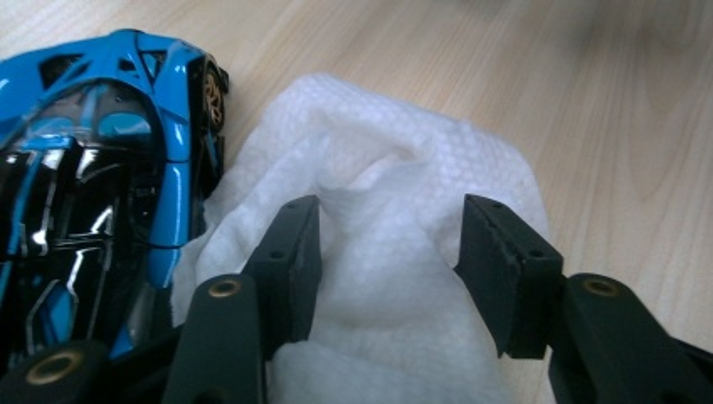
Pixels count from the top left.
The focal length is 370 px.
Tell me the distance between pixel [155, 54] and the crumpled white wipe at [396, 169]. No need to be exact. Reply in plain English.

The real-world distance between pixel [155, 54] and the crumpled white wipe at [396, 169] is approximately 4 in.

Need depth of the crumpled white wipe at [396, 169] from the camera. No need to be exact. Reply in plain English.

Relative to the camera, the crumpled white wipe at [396, 169] sits at a depth of 4 in.

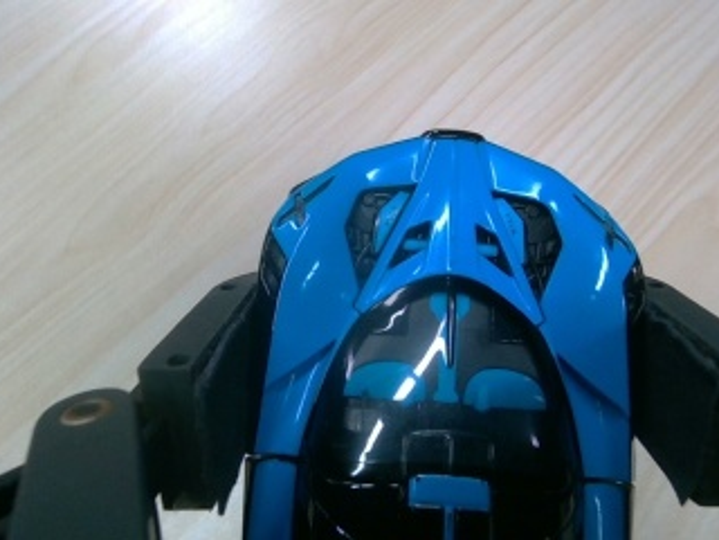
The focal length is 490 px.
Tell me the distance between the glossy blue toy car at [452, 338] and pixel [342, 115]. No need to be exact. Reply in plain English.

The real-world distance between the glossy blue toy car at [452, 338] and pixel [342, 115] is approximately 6 in.

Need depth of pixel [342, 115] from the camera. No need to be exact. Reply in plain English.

Relative to the camera, pixel [342, 115] sits at a depth of 8 in.

